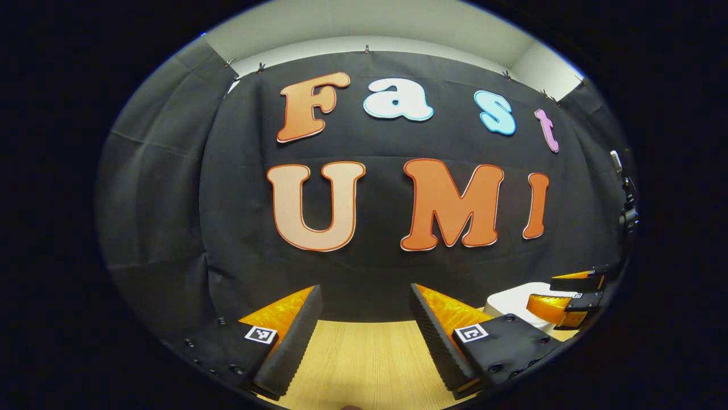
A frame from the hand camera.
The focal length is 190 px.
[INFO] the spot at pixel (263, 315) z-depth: 8.1 centimetres
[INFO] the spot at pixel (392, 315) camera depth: 55.4 centimetres
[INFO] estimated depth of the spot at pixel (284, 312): 9.0 centimetres
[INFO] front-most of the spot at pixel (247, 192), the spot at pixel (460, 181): the spot at pixel (460, 181)
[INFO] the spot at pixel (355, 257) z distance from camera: 54.8 centimetres
